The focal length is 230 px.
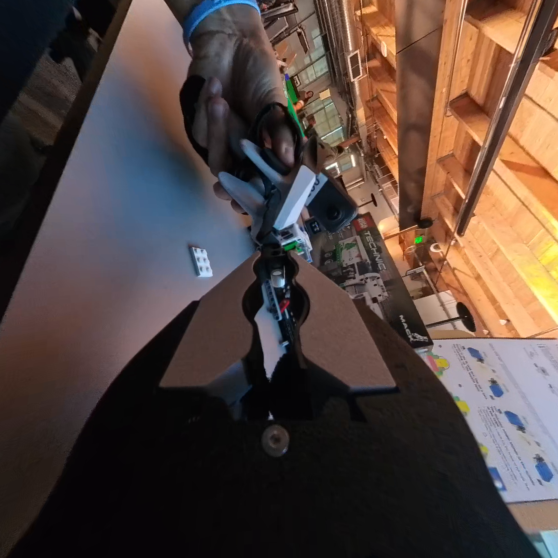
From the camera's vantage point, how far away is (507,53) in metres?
2.994

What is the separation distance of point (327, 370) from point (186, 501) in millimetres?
42

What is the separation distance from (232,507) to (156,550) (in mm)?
12

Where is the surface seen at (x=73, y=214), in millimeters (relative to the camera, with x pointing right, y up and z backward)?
(-101, 32, -115)

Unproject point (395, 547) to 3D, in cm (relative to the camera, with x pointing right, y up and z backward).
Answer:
(1.8, -4.2, -3.7)

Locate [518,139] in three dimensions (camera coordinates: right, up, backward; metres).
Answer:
(3.379, 1.961, -3.301)

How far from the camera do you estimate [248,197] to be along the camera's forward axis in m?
0.185

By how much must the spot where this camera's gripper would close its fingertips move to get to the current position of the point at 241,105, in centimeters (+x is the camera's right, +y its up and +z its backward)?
(-3.1, 13.1, -4.6)

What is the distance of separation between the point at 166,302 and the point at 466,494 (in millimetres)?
150

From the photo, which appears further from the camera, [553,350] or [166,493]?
[553,350]

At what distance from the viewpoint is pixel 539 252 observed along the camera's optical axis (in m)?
3.698

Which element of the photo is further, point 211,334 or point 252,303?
point 252,303

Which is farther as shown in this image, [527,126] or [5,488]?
[527,126]

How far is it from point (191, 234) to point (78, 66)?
1336mm

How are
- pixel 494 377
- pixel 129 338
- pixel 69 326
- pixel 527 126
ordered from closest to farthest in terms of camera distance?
pixel 69 326
pixel 129 338
pixel 494 377
pixel 527 126

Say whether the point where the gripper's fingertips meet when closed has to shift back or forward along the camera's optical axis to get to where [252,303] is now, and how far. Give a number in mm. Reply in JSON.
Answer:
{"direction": "back", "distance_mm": 51}

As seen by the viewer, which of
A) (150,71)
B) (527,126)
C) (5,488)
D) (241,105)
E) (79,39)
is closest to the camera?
(5,488)

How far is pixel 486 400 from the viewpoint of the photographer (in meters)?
0.477

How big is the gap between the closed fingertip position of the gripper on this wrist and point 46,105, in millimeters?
1348

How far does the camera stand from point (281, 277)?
5.39 inches

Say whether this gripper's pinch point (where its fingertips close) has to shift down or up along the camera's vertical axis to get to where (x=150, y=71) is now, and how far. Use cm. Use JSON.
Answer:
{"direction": "up", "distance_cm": 18.6}

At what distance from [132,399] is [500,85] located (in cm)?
525.1

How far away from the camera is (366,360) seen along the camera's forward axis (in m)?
0.071

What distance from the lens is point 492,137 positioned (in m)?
3.102

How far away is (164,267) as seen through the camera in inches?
6.13

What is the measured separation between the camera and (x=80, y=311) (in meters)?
0.103

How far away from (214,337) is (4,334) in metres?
0.072
